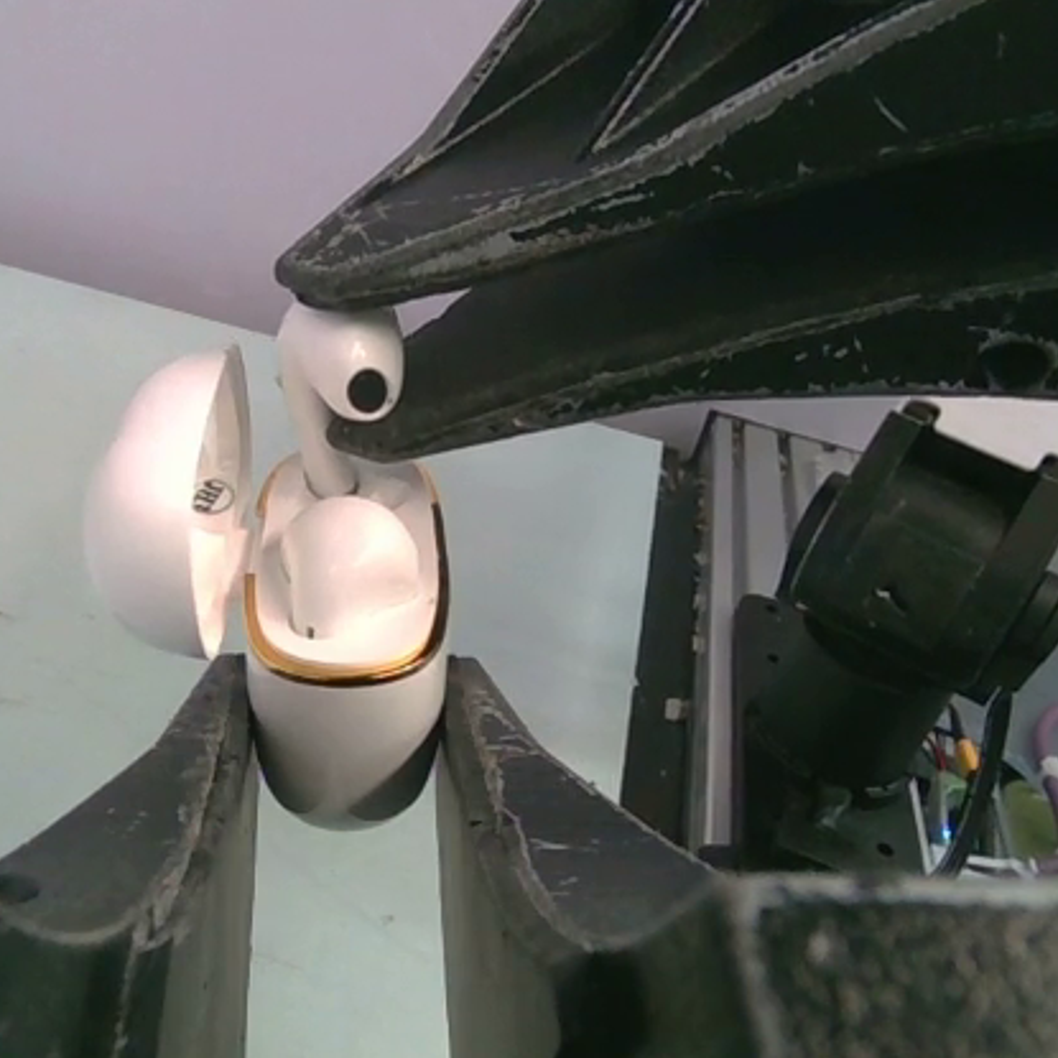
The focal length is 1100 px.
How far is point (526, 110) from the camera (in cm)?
13.7
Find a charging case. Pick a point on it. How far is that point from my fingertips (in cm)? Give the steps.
Where the fingertips would meet: at (359, 676), depth ≈ 14.9 cm
Charging case: at (335, 569), depth ≈ 11.3 cm
Forward = object depth − fingertip depth = 11.3 − 14.9 = -3.6 cm
Right of the fingertips ≈ -0.2 cm
Down from the fingertips ≈ -1.5 cm
Total distance = √(forward² + right² + down²) = √((-3.6)² + (-0.2)² + (-1.5)²) = 3.9 cm
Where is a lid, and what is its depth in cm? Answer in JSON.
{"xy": [164, 498], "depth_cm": 10.9}
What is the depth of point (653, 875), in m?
0.08
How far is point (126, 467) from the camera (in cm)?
11.1
